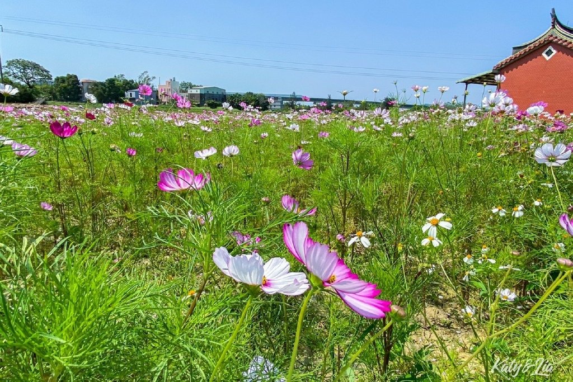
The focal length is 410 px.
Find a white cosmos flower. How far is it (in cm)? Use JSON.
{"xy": [261, 272], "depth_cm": 27.8}
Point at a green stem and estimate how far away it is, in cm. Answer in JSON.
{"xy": [516, 324], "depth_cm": 36.3}
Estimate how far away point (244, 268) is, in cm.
27.6
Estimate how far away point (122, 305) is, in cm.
31.8
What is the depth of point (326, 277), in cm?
26.8
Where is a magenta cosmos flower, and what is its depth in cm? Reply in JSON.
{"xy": [334, 272], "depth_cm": 27.8}
